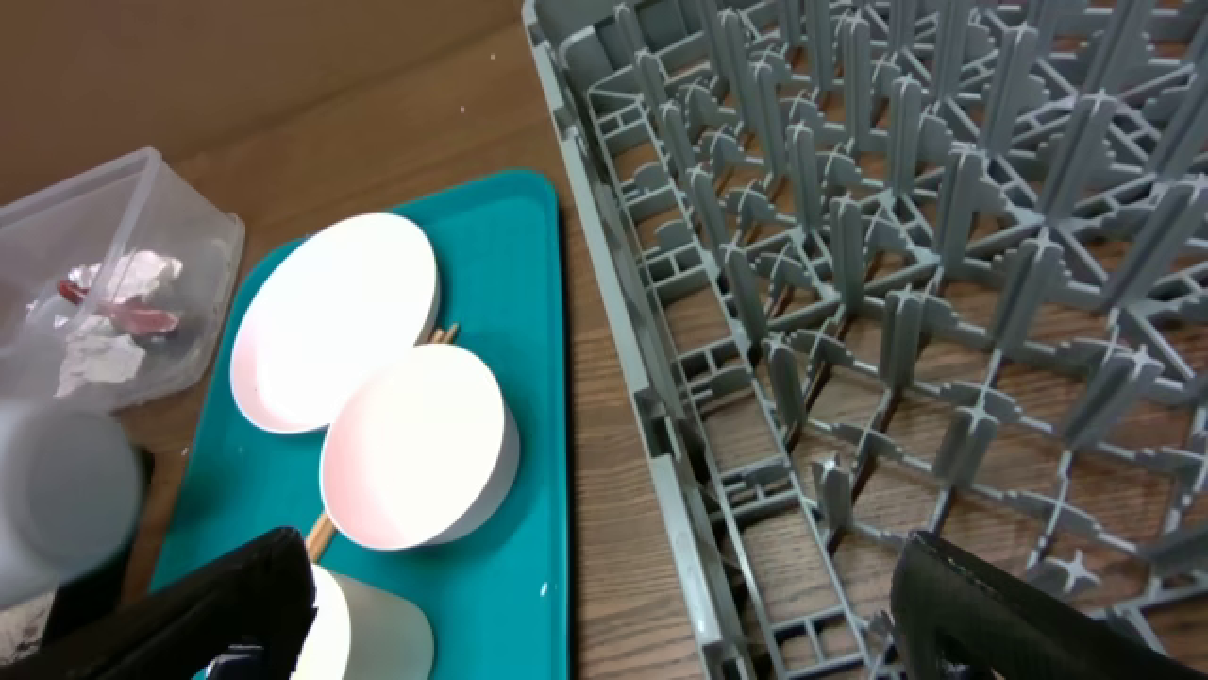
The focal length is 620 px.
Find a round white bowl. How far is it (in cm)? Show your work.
Location: (342, 310)
Opposite edges: (237, 402), (425, 236)
Span in pixels = √((425 - 237)² + (402 - 236)²) = 251 px
Actual span ≈ 18.5 cm
Distance from the camera = focal length × actual span / span in pixels = 620 × 18.5 / 251 = 45.7 cm
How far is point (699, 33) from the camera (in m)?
0.463
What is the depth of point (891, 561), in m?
0.274
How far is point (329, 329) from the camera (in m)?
0.477
